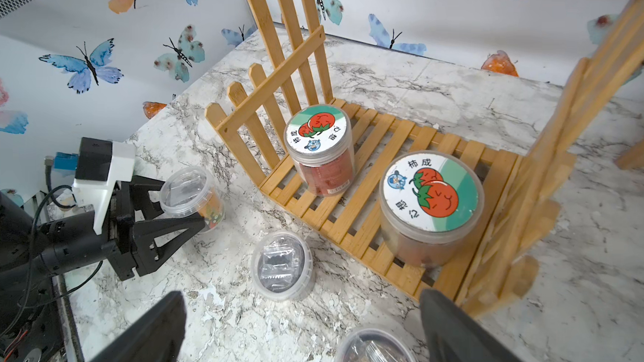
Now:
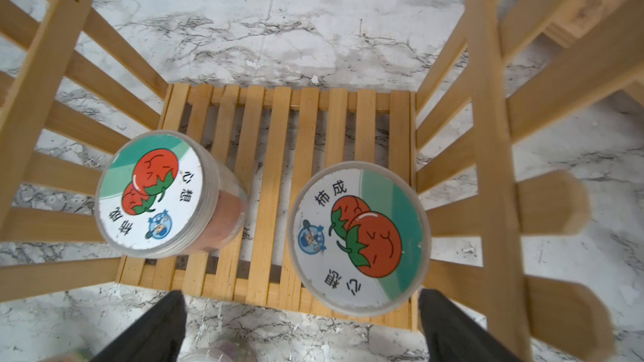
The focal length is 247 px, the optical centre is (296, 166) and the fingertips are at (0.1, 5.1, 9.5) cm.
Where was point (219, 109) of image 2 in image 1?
[357, 121]
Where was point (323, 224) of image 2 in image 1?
[407, 176]
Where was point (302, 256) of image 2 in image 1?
[387, 187]
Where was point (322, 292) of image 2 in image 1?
[391, 209]
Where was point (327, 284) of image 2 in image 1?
[397, 206]
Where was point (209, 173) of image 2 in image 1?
[348, 133]
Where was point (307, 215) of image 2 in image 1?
[399, 168]
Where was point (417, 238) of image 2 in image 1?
[470, 207]
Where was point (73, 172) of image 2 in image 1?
[277, 113]
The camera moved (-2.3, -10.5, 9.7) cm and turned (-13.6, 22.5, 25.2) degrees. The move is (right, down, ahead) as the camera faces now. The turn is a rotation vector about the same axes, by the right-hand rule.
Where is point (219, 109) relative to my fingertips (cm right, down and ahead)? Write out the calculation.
Match in image 1: (357, 121)
Lens distortion: small
Corrected for the turn = (357, 121) rotated by (13.6, -22.5, -25.2) degrees = (221, 56)
Shift in y = 56 - 109 = -53 px
Pixels from centre = 56 - 166 = -110 px
Depth = (focal length × move down - pixels from centre × move ahead) / shift = (247 × (-10.5) - (-110) × 9.7) / (-53) = (-2593.5 - (-1067)) / (-53) = -1526.5 / (-53) = 28.8 cm
Right of the camera ≈ -9.0 cm
Down from the camera ≈ -6.2 cm
From the fingertips = (right, down, depth) - fingertips = (-9.0, -6.2, 28.8) - (0.1, 5.1, 9.5) = (-9.1, -11.3, 19.3) cm
Between the fingers? no
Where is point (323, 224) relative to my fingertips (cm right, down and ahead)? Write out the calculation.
Match in image 1: (407, 176)
Lens distortion: small
Corrected for the turn = (407, 176) rotated by (13.6, -22.5, -25.2) degrees = (289, 94)
Shift in y = 94 - 224 = -130 px
Pixels from centre = 94 - 166 = -72 px
Depth = (focal length × move down - pixels from centre × move ahead) / shift = (247 × (-10.5) - (-72) × 9.7) / (-130) = (-2593.5 - (-698.4)) / (-130) = -1895.1 / (-130) = 14.6 cm
Right of the camera ≈ 1.6 cm
Down from the camera ≈ 3.2 cm
From the fingertips = (right, down, depth) - fingertips = (1.6, 3.2, 14.6) - (0.1, 5.1, 9.5) = (1.5, -1.9, 5.1) cm
Between the fingers? no
